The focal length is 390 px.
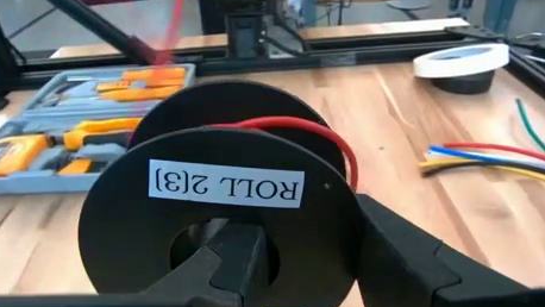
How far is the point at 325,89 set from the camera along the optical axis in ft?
1.710

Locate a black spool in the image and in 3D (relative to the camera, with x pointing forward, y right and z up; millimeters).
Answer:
(223, 201), at (88, -11, -11)

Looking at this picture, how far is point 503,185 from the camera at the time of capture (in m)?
0.348

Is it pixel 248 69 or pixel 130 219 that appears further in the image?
pixel 248 69

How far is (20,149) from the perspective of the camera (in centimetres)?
39.7

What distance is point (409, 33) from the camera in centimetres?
61.5

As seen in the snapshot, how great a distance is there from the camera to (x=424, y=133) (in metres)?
0.422

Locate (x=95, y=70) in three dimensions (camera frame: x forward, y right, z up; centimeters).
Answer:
(56.2, -25.8, 12.1)

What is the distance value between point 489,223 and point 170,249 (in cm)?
30.0

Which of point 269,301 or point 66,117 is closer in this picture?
point 269,301

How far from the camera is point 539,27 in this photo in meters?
2.588

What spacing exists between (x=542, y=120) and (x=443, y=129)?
112mm

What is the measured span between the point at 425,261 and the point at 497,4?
2.842 meters

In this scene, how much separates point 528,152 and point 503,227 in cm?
10.6

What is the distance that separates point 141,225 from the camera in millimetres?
91

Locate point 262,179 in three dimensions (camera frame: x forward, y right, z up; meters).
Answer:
(0.086, -0.002, -0.006)

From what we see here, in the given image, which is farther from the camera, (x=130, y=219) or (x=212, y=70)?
(x=212, y=70)

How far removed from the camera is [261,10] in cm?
53.6
